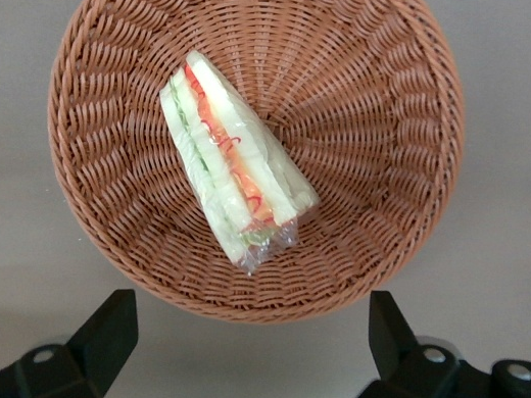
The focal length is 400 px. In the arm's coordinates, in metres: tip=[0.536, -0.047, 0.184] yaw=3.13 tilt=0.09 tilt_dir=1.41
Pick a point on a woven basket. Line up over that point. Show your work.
Woven basket: at (331, 46)
Spot straight below the gripper: (264, 236)
Offset right in the picture ≈ 0.046 m
Offset up in the picture ≈ 0.107 m
Picture right, in the arm's axes = (cos(yaw), sin(yaw)) = (cos(3.13), sin(3.13)) = (-1.000, 0.012)
Picture up, in the arm's axes = (-sin(yaw), cos(yaw)) = (-0.012, -1.000)
Move = offset right · picture right + offset up · picture up = 0.046 · (-1.000, 0.012) + 0.107 · (-0.012, -1.000) = (-0.047, -0.106) m
New position = tip + move = (0.536, -0.047) + (-0.047, -0.106) = (0.489, -0.153) m
Length of the move = √((-0.047)² + (-0.106)²) = 0.116 m
Lined up to begin with (within 0.02 m)? 0.116 ≥ 0.02, so no
